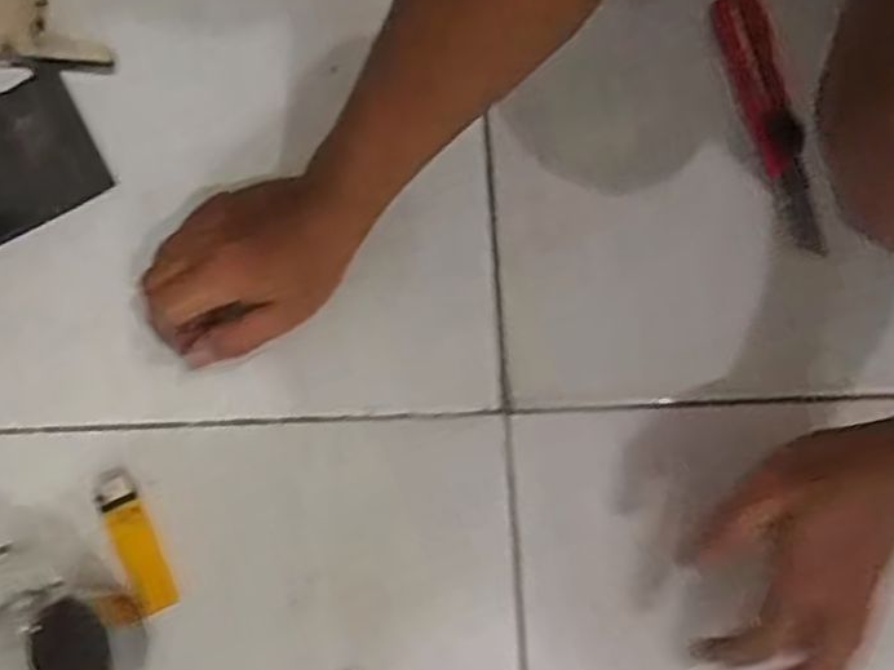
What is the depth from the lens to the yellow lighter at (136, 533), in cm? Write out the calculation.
Edge pixels: (106, 472), (162, 611)
Physical size parallel to the image plane ≈ 8.7 cm
Size in the image = √((162 - 106)² + (611 - 472)²) = 150 px
Focal length ≈ 910 px
Depth = focal length × physical size / size in the image = 910 × 8.7 / 150 = 52.8 cm
